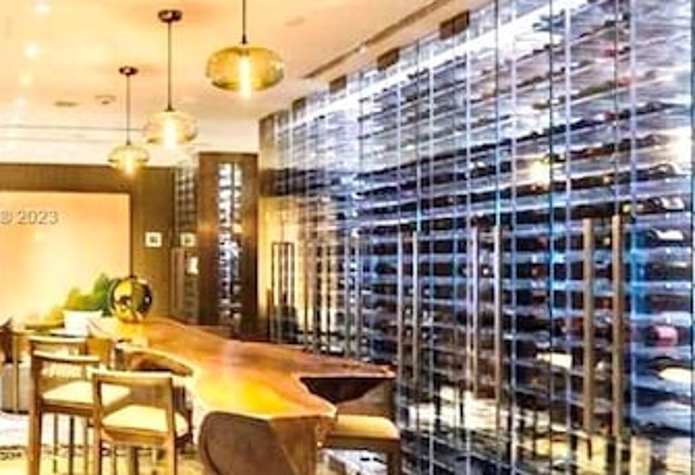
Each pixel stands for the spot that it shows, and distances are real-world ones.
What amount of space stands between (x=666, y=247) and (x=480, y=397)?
1.77 metres

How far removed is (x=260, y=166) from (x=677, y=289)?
675 centimetres

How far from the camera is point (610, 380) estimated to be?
13.9 feet

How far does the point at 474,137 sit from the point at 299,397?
236 cm

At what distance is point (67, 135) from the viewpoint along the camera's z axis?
11508mm

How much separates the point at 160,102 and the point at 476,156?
4029 millimetres

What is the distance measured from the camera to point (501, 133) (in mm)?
5267

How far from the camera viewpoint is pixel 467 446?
562cm

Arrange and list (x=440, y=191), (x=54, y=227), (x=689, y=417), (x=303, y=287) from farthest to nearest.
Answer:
(x=54, y=227), (x=303, y=287), (x=440, y=191), (x=689, y=417)

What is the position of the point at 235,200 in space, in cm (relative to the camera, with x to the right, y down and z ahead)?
(-107, -36, 1085)

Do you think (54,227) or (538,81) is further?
(54,227)

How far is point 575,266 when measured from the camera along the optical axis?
453cm

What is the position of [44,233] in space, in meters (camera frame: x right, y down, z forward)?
(-3.52, -0.05, 13.44)

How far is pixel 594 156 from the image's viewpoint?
14.4 feet

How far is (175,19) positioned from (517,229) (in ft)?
6.94

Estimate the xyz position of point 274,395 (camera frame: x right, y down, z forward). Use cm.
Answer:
(-23, 51, 364)

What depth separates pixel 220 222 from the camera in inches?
427

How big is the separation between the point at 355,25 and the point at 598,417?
2.63 m

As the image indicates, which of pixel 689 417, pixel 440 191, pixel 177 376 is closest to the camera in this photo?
pixel 689 417

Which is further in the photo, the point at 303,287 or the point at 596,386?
the point at 303,287

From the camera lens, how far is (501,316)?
204 inches

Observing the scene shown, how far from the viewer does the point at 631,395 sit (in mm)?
4130

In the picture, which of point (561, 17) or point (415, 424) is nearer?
point (561, 17)
